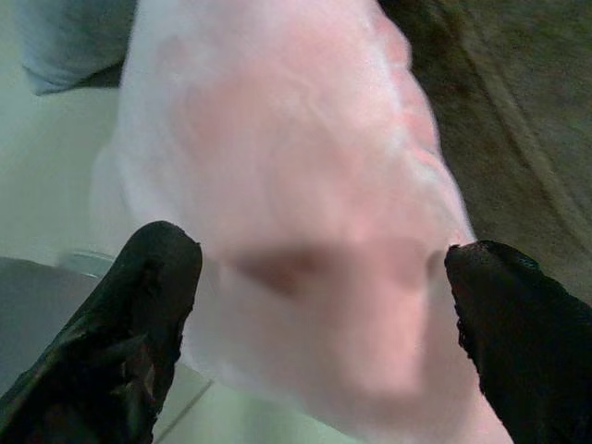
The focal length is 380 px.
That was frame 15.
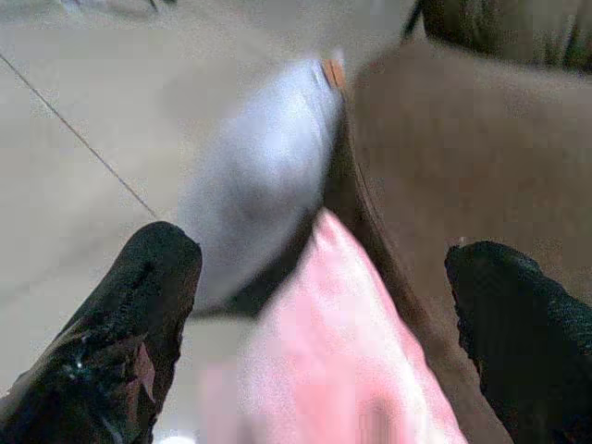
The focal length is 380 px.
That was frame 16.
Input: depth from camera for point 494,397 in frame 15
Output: 81 mm
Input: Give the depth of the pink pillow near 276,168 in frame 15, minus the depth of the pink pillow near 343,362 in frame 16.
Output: -128 mm
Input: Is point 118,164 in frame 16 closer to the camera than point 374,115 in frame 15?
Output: No
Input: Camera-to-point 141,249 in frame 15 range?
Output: 81 mm
